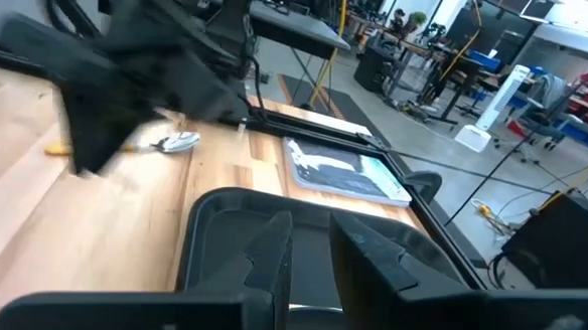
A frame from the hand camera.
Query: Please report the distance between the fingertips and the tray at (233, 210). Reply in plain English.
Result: The Euclidean distance from the gripper fingertips to the tray at (233, 210) is 0.315 m.
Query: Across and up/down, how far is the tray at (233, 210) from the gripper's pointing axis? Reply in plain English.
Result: The in-plane displacement from the gripper axis to the tray at (233, 210) amounts to 0.076 m left and 0.141 m down.
